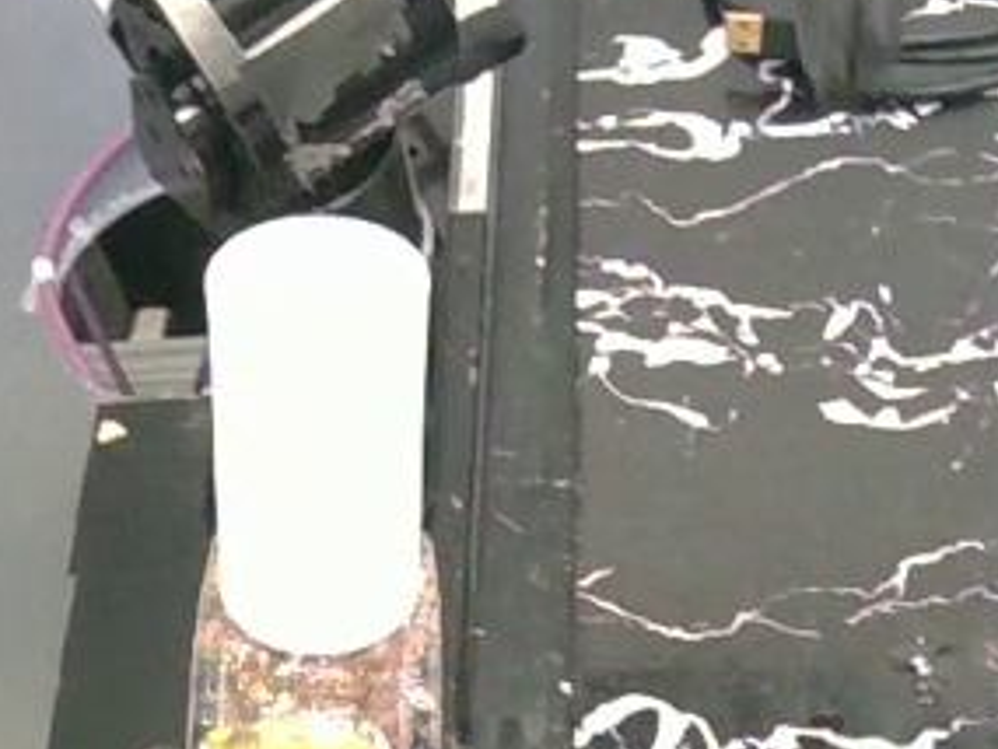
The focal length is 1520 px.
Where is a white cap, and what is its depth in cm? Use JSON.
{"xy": [313, 281], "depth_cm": 10.0}
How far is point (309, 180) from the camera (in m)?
0.392
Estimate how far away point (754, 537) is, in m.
0.419
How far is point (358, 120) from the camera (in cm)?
39.0
